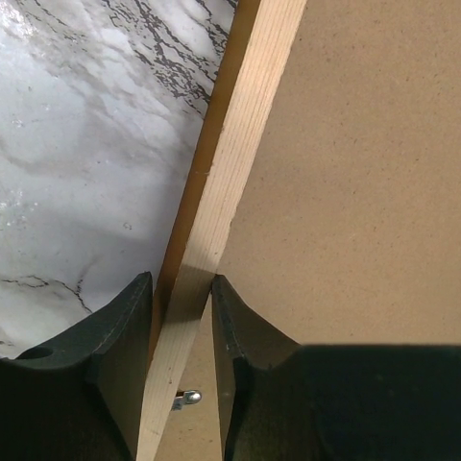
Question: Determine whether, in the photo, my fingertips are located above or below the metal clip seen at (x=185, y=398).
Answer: Above.

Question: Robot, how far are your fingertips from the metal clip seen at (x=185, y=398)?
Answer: About 6.1 cm.

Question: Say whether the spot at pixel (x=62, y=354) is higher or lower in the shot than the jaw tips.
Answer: Lower.

